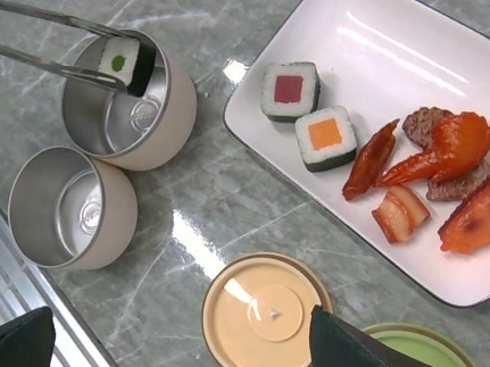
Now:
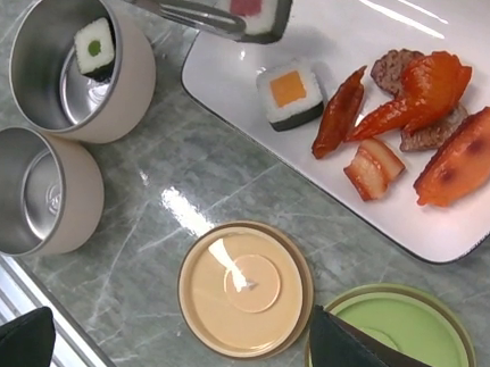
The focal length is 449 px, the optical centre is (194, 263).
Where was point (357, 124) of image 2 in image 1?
[387, 171]
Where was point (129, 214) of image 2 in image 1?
[159, 237]
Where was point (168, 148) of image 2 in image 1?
[203, 179]
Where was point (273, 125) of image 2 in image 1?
[307, 166]
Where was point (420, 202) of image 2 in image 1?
[443, 248]
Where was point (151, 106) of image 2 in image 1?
[190, 139]
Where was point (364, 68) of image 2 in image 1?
[397, 121]
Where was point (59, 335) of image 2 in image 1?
[78, 349]
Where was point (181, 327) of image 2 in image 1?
[200, 350]
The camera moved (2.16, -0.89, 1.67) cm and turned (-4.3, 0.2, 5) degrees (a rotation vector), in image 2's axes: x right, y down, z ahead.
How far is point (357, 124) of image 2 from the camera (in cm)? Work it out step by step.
Match in image 1: (387, 171)
Lens distortion: small
Without the rotation = (387, 171) rotated by (4.3, -0.2, -5) degrees = (379, 119)
Disparity in x = 379 - 357 = 22 px
Pixels from centre = 379 - 194 = 185 px
Depth = (focal length * move right - pixels from centre * move ahead) / disparity = (449 * 2.16 - 185 * 1.67) / 22 = (969.84 - 308.95) / 22 = 660.89 / 22 = 30.0 cm
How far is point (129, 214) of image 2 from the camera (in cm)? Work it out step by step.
Match in image 1: (159, 237)
Lens distortion: small
Without the rotation = (159, 237) rotated by (4.3, -0.2, -5) degrees = (154, 206)
Disparity in x = 154 - 129 = 25 px
Pixels from centre = 154 - 194 = -40 px
Depth = (focal length * move right - pixels from centre * move ahead) / disparity = (449 * 2.16 - (-40) * 1.67) / 25 = (969.84 - (-66.8)) / 25 = 1036.64 / 25 = 41.5 cm
